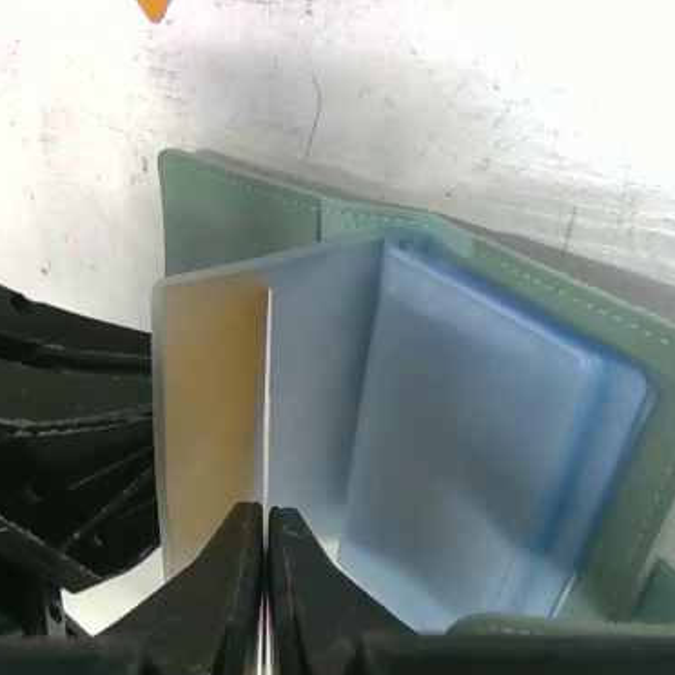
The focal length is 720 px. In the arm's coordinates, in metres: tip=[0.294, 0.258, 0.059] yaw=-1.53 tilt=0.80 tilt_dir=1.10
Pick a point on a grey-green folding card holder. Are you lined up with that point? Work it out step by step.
Grey-green folding card holder: at (229, 215)
Where the gripper would land if it went straight down: (379, 445)
Error right in the image ≈ -0.063 m
Error up in the image ≈ 0.045 m
Image right, in the arm's axes = (cos(yaw), sin(yaw)) = (cos(-1.53), sin(-1.53)) = (0.041, -0.999)
Image up, in the arm's axes = (-sin(yaw), cos(yaw)) = (0.999, 0.041)
Move = error right × image right + error up × image up = -0.063 × (0.041, -0.999) + 0.045 × (0.999, 0.041) = (0.042, 0.065) m
New position = tip + move = (0.294, 0.258) + (0.042, 0.065) = (0.336, 0.323) m
Length of the move = √(0.042² + 0.065²) = 0.077 m
Lined up (within 0.02 m)? 0.077 ≥ 0.02, so no
